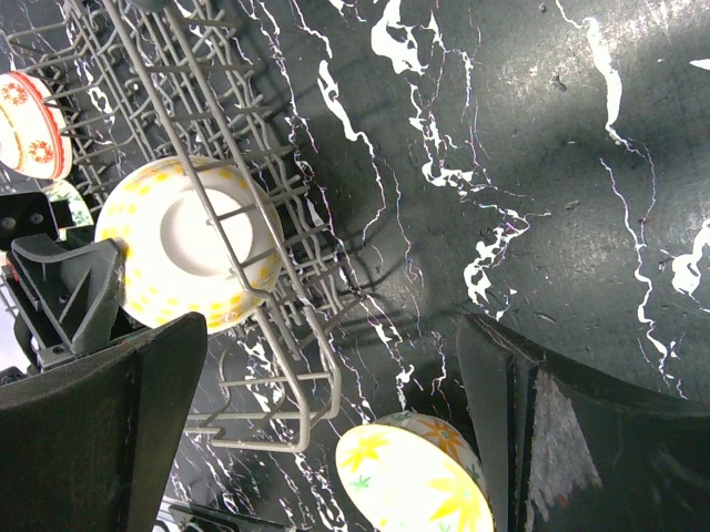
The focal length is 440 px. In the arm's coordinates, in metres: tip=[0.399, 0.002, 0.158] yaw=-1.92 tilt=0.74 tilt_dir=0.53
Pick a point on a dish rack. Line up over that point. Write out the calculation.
Dish rack: pixel (171, 50)
Going straight down, the gripper lands at: (475, 214)
Offset right in the image ≈ -0.248 m
Offset up in the image ≈ 0.090 m
Image right, in the arm's axes = (cos(yaw), sin(yaw)) = (cos(-1.92), sin(-1.92)) = (-0.342, -0.940)
Image up, in the arm's axes = (-sin(yaw), cos(yaw)) = (0.940, -0.342)
Move = offset right * image right + offset up * image up = -0.248 * (-0.342, -0.940) + 0.090 * (0.940, -0.342) = (0.169, 0.202) m
Target = tip + move = (0.399, 0.002) + (0.169, 0.202) = (0.568, 0.204) m
Length of the move = sqrt(0.169^2 + 0.202^2) = 0.263 m
Lined up already (within 0.02 m)? 0.263 >= 0.02, so no
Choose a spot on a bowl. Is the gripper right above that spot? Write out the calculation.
Bowl: pixel (33, 146)
Going straight down, the gripper lands at: (475, 214)
Offset right in the image ≈ -0.422 m
Offset up in the image ≈ 0.006 m
Image right, in the arm's axes = (cos(yaw), sin(yaw)) = (cos(-1.92), sin(-1.92)) = (-0.342, -0.940)
Image up, in the arm's axes = (-sin(yaw), cos(yaw)) = (0.940, -0.342)
Move = offset right * image right + offset up * image up = -0.422 * (-0.342, -0.940) + 0.006 * (0.940, -0.342) = (0.150, 0.395) m
Target = tip + move = (0.399, 0.002) + (0.150, 0.395) = (0.549, 0.397) m
Length of the move = sqrt(0.150^2 + 0.395^2) = 0.423 m
Lined up (within 0.02 m)? 0.423 >= 0.02, so no
